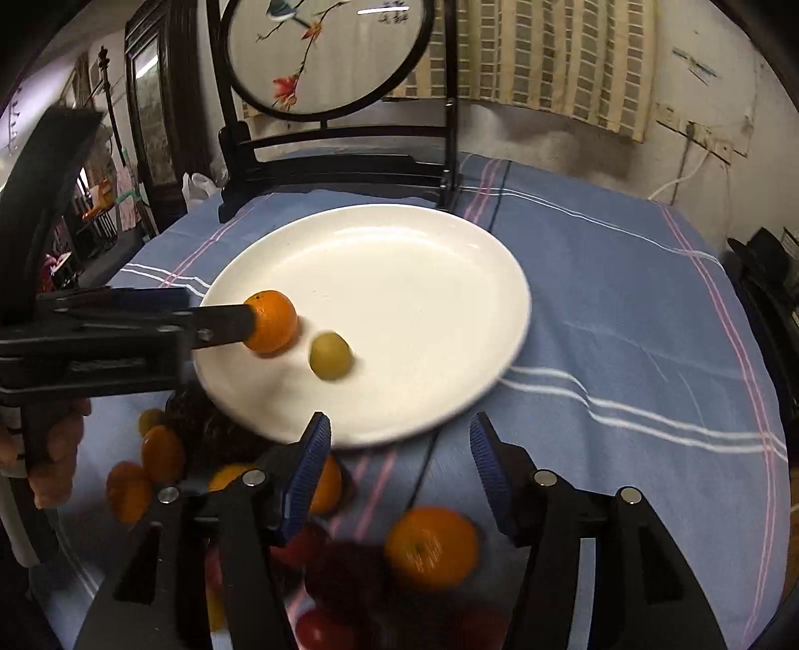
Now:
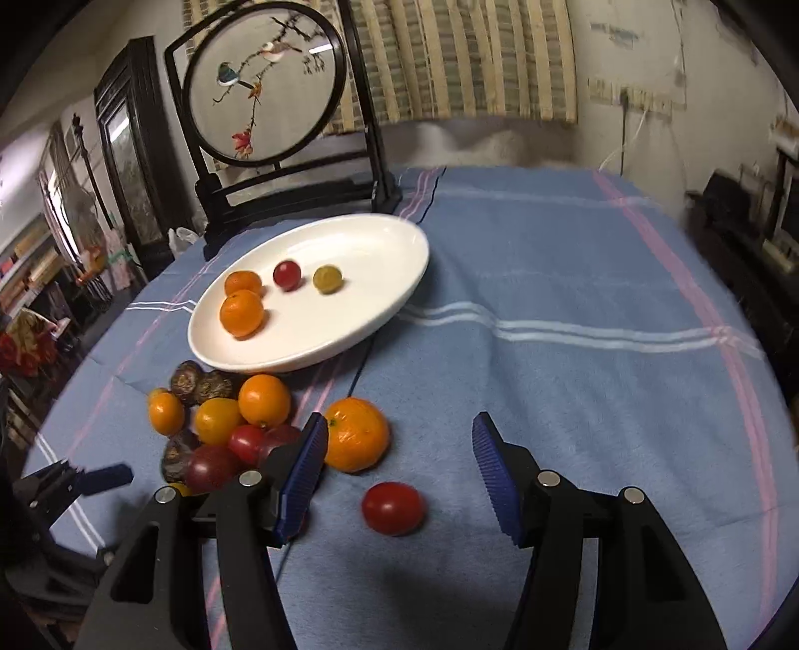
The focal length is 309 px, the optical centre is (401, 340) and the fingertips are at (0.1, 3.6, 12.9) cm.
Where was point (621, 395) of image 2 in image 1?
[687, 498]
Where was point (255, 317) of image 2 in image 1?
[284, 332]
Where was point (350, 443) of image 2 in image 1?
[439, 571]
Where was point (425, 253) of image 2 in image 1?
[525, 294]
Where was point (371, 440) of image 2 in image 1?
[464, 566]
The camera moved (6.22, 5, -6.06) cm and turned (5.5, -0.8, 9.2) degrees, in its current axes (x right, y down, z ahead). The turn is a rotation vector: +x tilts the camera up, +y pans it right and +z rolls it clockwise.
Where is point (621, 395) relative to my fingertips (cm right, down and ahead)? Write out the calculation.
Same point in image 1: (687, 498)
Lens distortion: too large to triangulate
Estimated depth ≈ 16.6 cm
Right of the camera ≈ 14.8 cm
Down from the camera ≈ 3.7 cm
From the fingertips = (right, down, depth) - fingertips = (14.8, 3.7, 16.6) - (0.1, 3.6, 12.9) = (14.7, 0.1, 3.7) cm
Between the fingers? no
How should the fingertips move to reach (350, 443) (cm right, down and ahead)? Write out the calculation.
Same point in image 1: (439, 571)
Lens distortion: too large to triangulate
Estimated depth ≈ 15.4 cm
Right of the camera ≈ -2.7 cm
Down from the camera ≈ 5.4 cm
From the fingertips = (right, down, depth) - fingertips = (-2.7, 5.4, 15.4) - (0.1, 3.6, 12.9) = (-2.8, 1.8, 2.5) cm
Between the fingers? no
